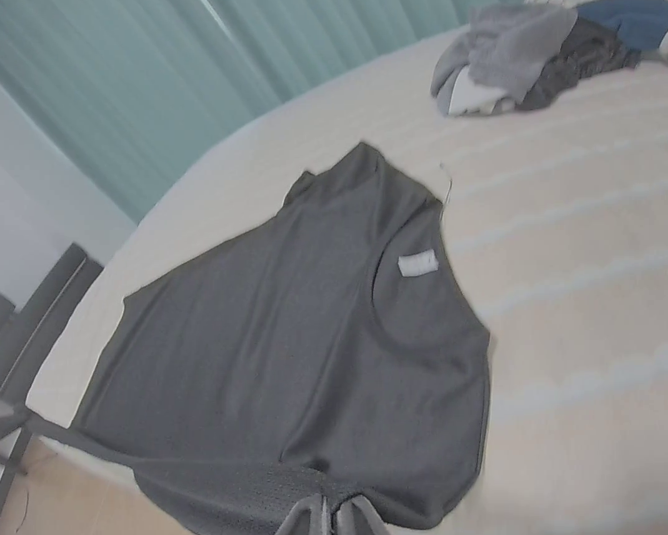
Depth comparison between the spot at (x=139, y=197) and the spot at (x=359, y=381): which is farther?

the spot at (x=139, y=197)

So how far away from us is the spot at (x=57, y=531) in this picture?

31.4 in

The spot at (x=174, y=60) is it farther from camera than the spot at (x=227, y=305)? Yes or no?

yes

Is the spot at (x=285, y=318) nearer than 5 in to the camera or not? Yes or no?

no

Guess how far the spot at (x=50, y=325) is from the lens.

67.2 in

